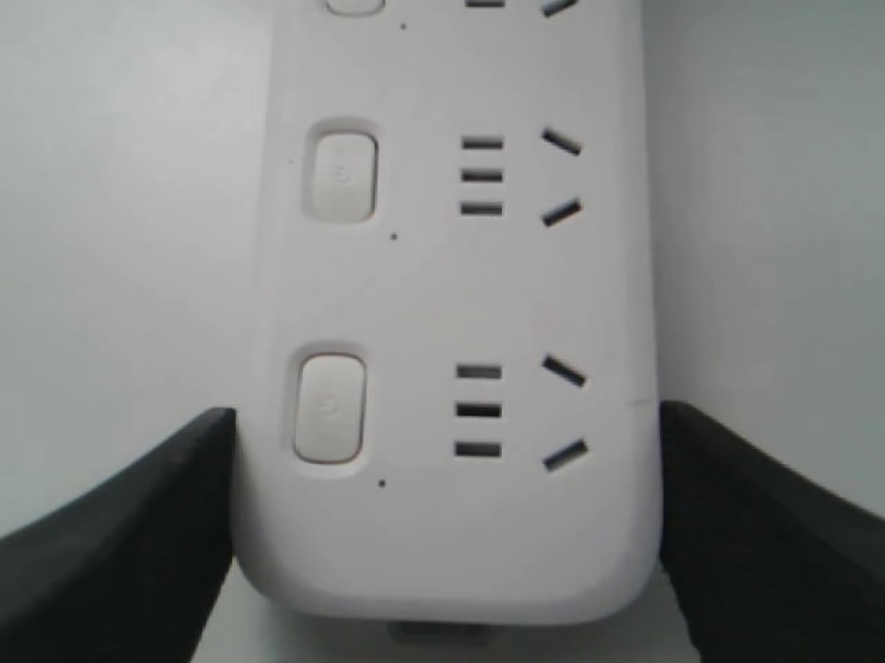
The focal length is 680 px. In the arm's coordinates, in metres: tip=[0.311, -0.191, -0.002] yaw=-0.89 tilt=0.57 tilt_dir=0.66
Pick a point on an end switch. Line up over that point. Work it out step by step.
End switch: at (329, 406)
Where the gripper would land: (447, 477)
Error right in the picture ≈ -0.018 m
Error up in the picture ≈ 0.011 m
Picture right, in the arm's axes = (cos(yaw), sin(yaw)) = (cos(-0.89), sin(-0.89)) = (0.629, -0.777)
Picture up, in the arm's axes = (-sin(yaw), cos(yaw)) = (0.777, 0.629)
Move = error right × picture right + error up × picture up = -0.018 × (0.629, -0.777) + 0.011 × (0.777, 0.629) = (-0.003, 0.021) m
Target = tip + move = (0.311, -0.191) + (-0.003, 0.021) = (0.308, -0.170) m
Length of the move = √((-0.003)² + 0.021²) = 0.021 m
Lined up before moving (within 0.02 m)? 0.021 ≥ 0.02, so no
